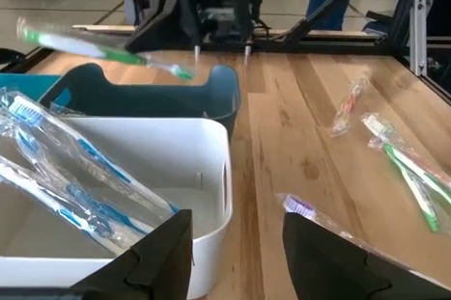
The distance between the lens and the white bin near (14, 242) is 27cm.
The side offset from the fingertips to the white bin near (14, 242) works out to 18cm left.
